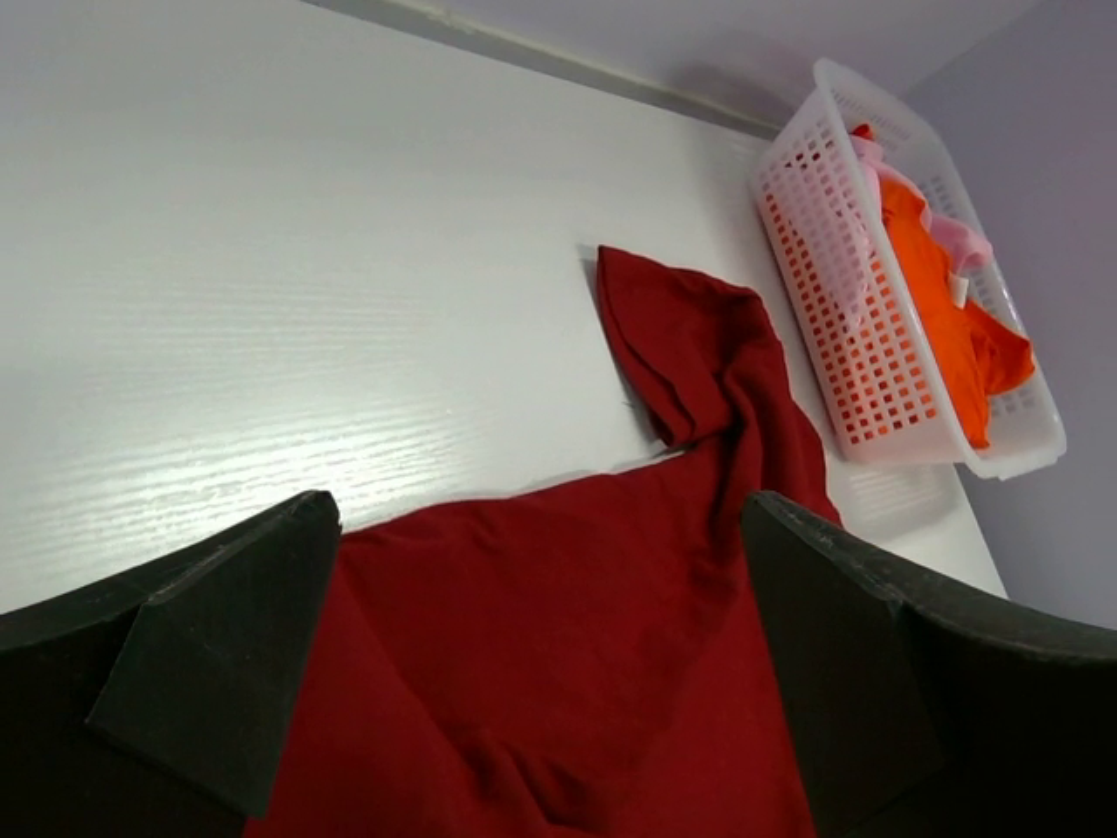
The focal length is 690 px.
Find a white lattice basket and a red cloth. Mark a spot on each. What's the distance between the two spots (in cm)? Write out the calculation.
White lattice basket: pixel (894, 418), depth ≈ 50.5 cm
Red cloth: pixel (541, 662), depth ≈ 30.3 cm
Offset across the image ≈ 27.9 cm
Depth offset = 50.5 − 30.3 = 20.2 cm
Distance = √(offset across the image² + depth offset²) = √(27.9² + 20.2²) = 34.4 cm
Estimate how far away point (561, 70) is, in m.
0.502
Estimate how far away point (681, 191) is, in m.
0.538
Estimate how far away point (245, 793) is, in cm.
10.7
